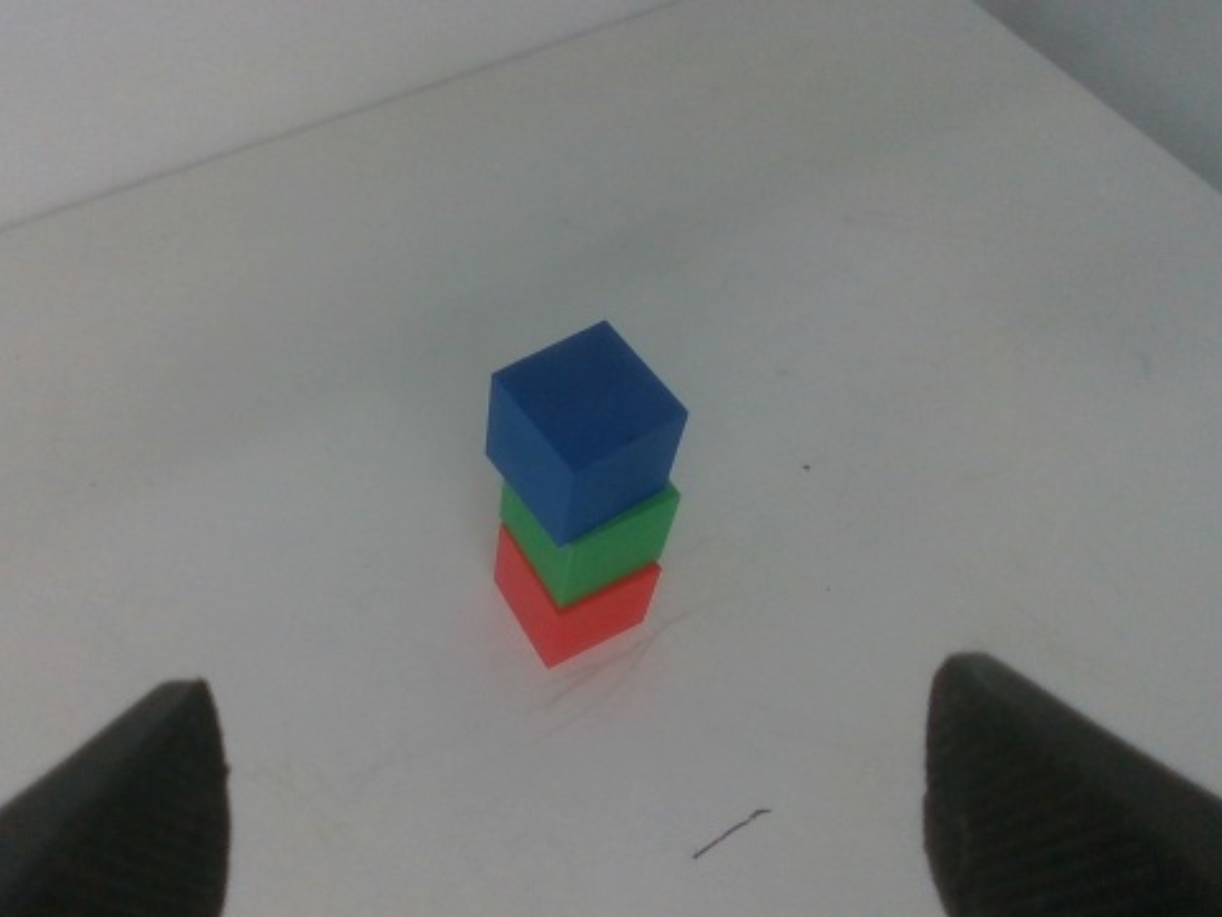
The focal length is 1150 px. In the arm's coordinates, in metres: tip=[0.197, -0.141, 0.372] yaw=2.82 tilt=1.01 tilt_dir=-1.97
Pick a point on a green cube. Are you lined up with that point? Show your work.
Green cube: at (584, 564)
Spot straight below the gripper: below the picture
Error right in the picture: about 0.039 m
Error up in the picture: about 0.185 m
Picture right, in the arm's axes = (cos(yaw), sin(yaw)) = (cos(2.82), sin(2.82)) = (-0.949, 0.316)
Picture up, in the arm's axes = (-sin(yaw), cos(yaw)) = (-0.316, -0.949)
Move = error right * picture right + error up * picture up = 0.039 * (-0.949, 0.316) + 0.185 * (-0.316, -0.949) = (-0.095, -0.163) m
New position = tip + move = (0.197, -0.141) + (-0.095, -0.163) = (0.102, -0.304) m
Distance to move = sqrt((-0.095)^2 + (-0.163)^2) = 0.189 m
Lined up (within 0.02 m)? 0.189 >= 0.02, so no
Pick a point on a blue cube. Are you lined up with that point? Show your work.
Blue cube: at (584, 431)
Spot straight below the gripper: below the picture
Error right in the picture: about 0.031 m
Error up in the picture: about 0.200 m
Picture right, in the arm's axes = (cos(yaw), sin(yaw)) = (cos(2.82), sin(2.82)) = (-0.949, 0.316)
Picture up, in the arm's axes = (-sin(yaw), cos(yaw)) = (-0.316, -0.949)
Move = error right * picture right + error up * picture up = 0.031 * (-0.949, 0.316) + 0.200 * (-0.316, -0.949) = (-0.093, -0.180) m
New position = tip + move = (0.197, -0.141) + (-0.093, -0.180) = (0.104, -0.321) m
Distance to move = sqrt((-0.093)^2 + (-0.180)^2) = 0.203 m
Lined up (within 0.02 m)? 0.203 >= 0.02, so no
